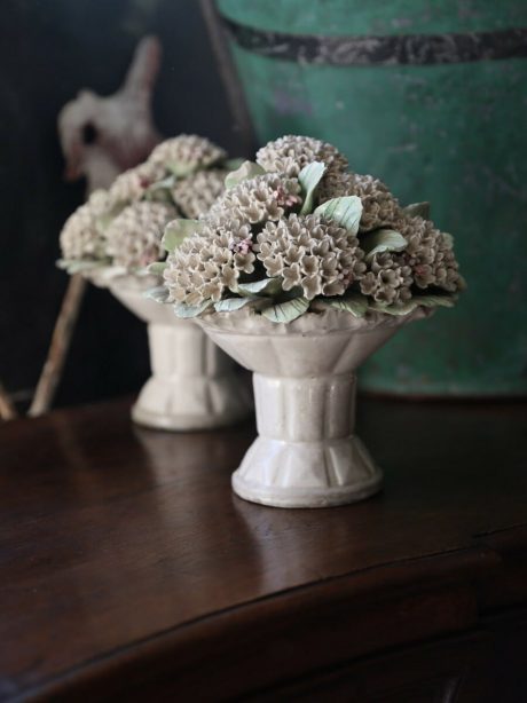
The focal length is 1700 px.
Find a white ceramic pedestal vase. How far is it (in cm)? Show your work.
Pixel: (304, 403)
Opposite edges: (301, 316), (311, 506)
Size in the image = sqrt((311 - 301)^2 + (506 - 316)^2) = 190 px
Physical size ≈ 11.8 cm
Depth = focal length * physical size / size in the image = 1700 * 11.8 / 190 = 105.6 cm
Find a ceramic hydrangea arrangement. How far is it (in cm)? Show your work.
Pixel: (308, 305)
Opposite edges: (305, 504), (308, 140)
Size in the image = sqrt((308 - 305)^2 + (504 - 140)^2) = 364 px
Physical size ≈ 21.8 cm
Depth = focal length * physical size / size in the image = 1700 * 21.8 / 364 = 101.8 cm
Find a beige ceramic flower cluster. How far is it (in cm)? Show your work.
Pixel: (311, 242)
Opposite edges: (171, 226), (450, 246)
Size in the image = sqrt((450 - 171)^2 + (246 - 226)^2) = 280 px
Physical size ≈ 16.5 cm
Depth = focal length * physical size / size in the image = 1700 * 16.5 / 280 = 100.2 cm
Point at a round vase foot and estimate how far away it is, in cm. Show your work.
Pixel: (307, 473)
Opposite edges: (233, 475), (380, 472)
Size in the image = sqrt((380 - 233)^2 + (475 - 472)^2) = 147 px
Physical size ≈ 9.2 cm
Depth = focal length * physical size / size in the image = 1700 * 9.2 / 147 = 106.4 cm
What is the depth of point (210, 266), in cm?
99.4
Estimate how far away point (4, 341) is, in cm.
134.5
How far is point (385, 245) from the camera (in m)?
0.999
